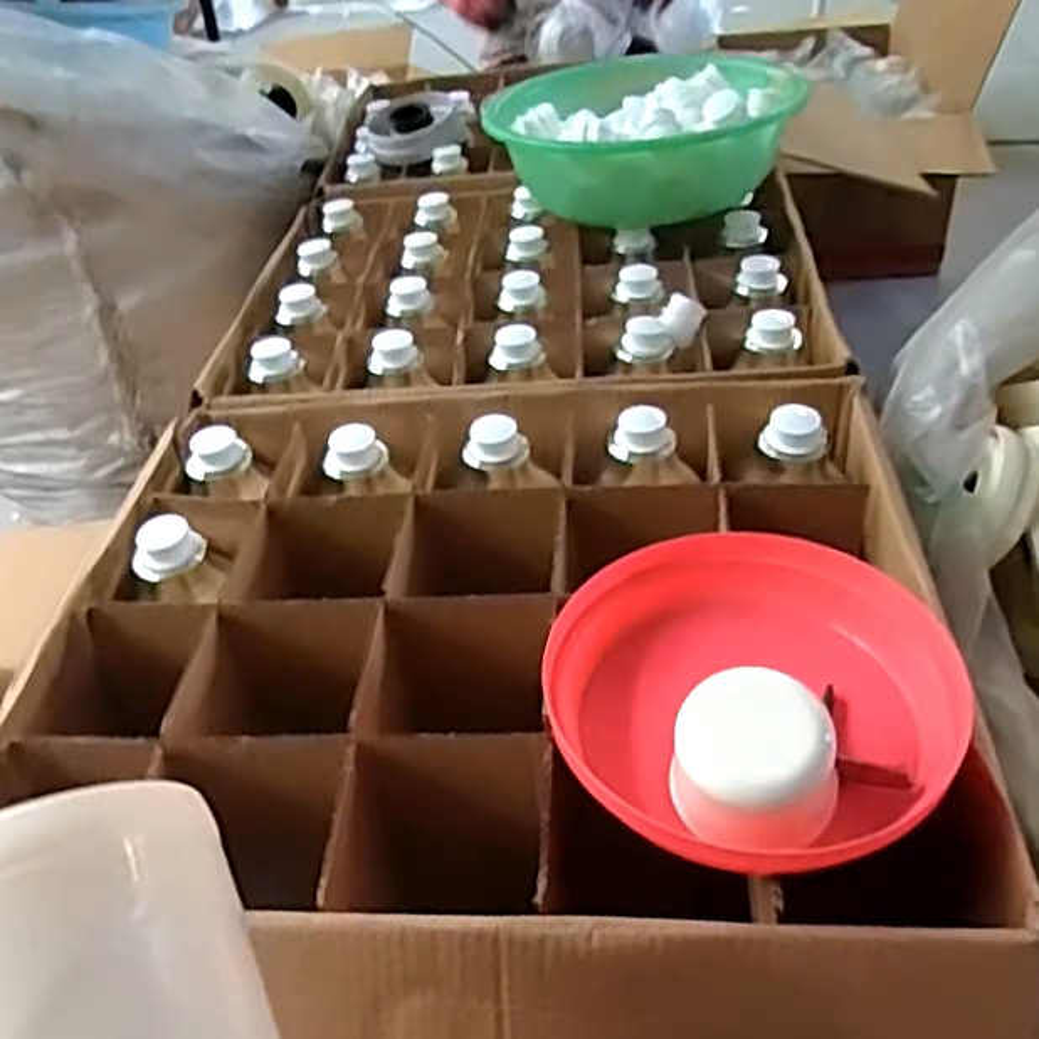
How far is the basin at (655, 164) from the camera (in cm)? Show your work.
Edges: (480, 120), (808, 98)
Physical size ≈ 39.0 cm
Size in pixels = √((808 − 480)² + (120 − 98)²) = 329 px
Focal length ≈ 1000 px
Distance from the camera = focal length × physical size ÷ size in pixels = 1000 × 39.0 ÷ 329 = 118.5 cm
